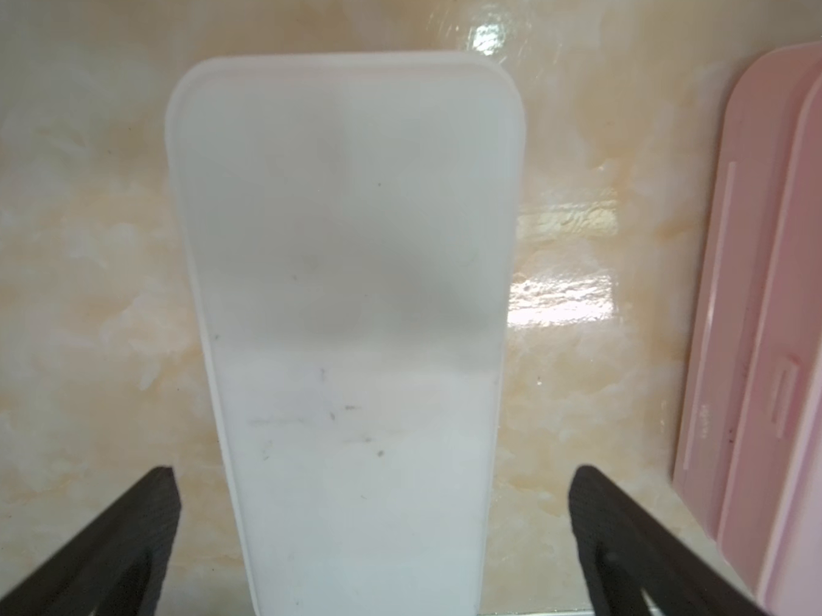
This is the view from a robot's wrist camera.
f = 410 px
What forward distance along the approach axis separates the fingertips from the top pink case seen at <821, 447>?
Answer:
About 3 cm.
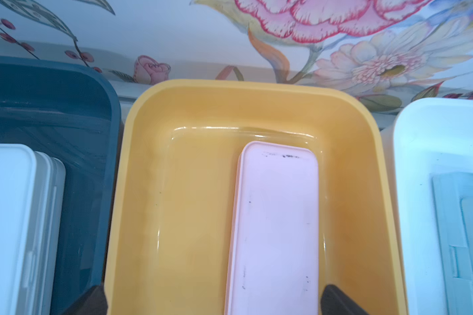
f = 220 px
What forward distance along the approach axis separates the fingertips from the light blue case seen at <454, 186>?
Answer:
About 16 cm.
